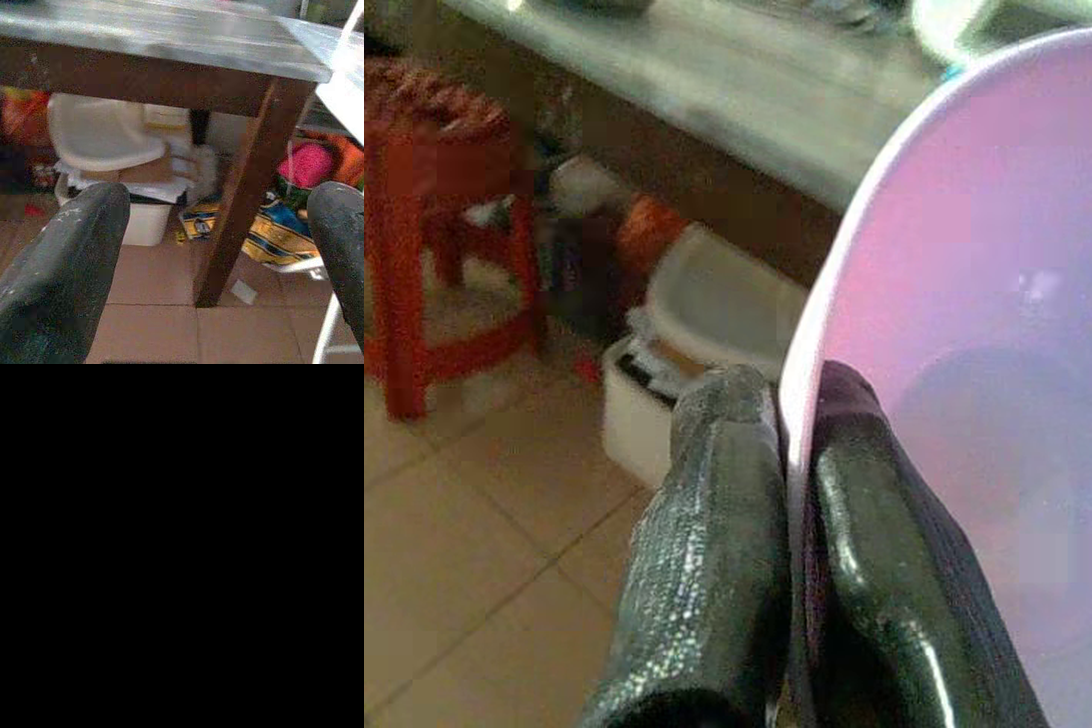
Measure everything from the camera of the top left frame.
I want the one farther from the camera, pixel (219, 74) or the white bin seen at (104, 144). Answer: Measured from the camera, the farther of pixel (219, 74) and the white bin seen at (104, 144) is the white bin seen at (104, 144).
I want the one farther from the camera, pixel (245, 38) or pixel (228, 229). Answer: Measured from the camera, the farther of pixel (245, 38) and pixel (228, 229) is pixel (228, 229).
I want the one farther from the camera, pixel (253, 180) or pixel (91, 123). Answer: Measured from the camera, the farther of pixel (253, 180) and pixel (91, 123) is pixel (91, 123).
I want the one farther from the camera, pixel (304, 350) or pixel (158, 11). Answer: Measured from the camera, the farther of pixel (304, 350) and pixel (158, 11) is pixel (304, 350).
